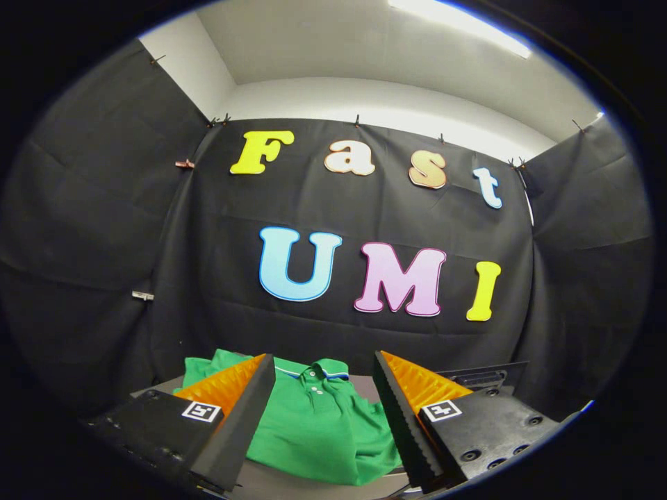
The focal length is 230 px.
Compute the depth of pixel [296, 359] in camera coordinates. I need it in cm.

87.5 centimetres

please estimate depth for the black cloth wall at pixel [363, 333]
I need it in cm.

89.5 centimetres

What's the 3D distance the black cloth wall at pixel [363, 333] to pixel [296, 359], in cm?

32.2 centimetres

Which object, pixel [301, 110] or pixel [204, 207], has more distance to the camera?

Pixel [301, 110]

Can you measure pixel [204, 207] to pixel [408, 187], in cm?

108.2 centimetres

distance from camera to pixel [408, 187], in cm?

107.0 centimetres

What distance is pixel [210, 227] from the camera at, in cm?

105.5 centimetres

